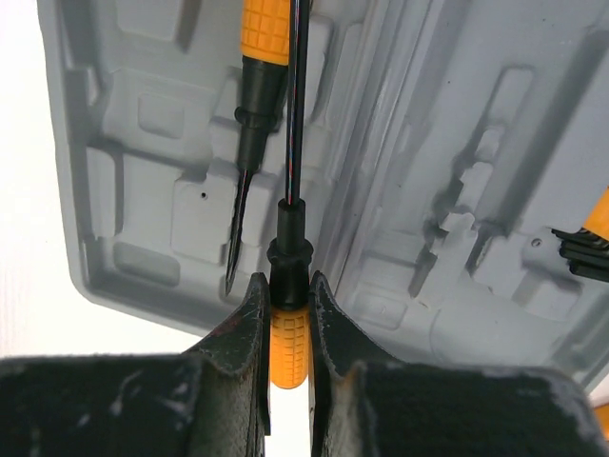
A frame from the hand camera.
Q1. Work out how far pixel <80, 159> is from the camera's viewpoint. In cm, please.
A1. 16 centimetres

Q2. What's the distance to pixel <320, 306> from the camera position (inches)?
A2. 4 inches

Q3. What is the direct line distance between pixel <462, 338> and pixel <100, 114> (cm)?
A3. 20 centimetres

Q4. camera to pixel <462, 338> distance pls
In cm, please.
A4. 18 centimetres

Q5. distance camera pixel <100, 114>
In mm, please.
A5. 159 millimetres

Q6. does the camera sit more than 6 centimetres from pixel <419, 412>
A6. nope

